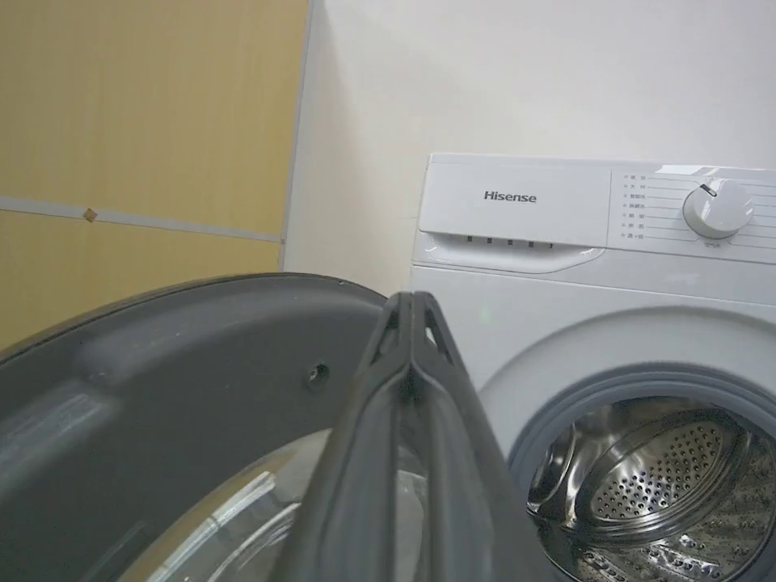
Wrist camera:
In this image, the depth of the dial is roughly 37.3 cm.
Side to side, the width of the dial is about 6.3 cm.
